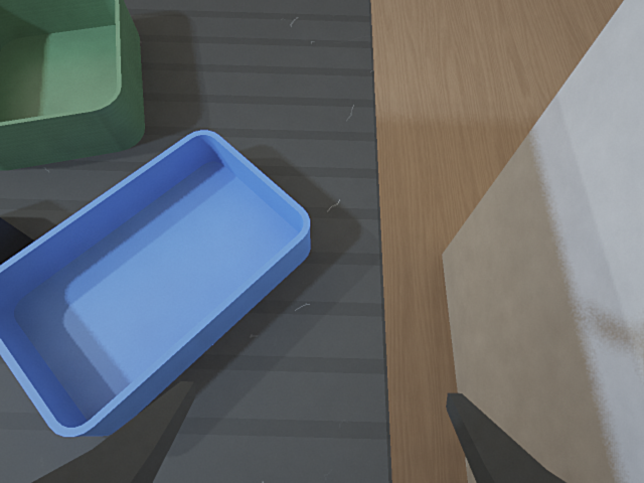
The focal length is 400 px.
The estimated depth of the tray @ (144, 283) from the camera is 22.1 cm.
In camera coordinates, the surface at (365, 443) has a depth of 19.2 cm.
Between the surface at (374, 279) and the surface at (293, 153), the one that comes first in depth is the surface at (374, 279).
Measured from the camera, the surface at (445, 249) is 108.6 cm away.
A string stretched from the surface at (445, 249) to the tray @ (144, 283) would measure 96.6 cm.
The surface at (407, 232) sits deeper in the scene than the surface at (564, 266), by 56.7 cm.
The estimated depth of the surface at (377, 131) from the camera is 125.6 cm.
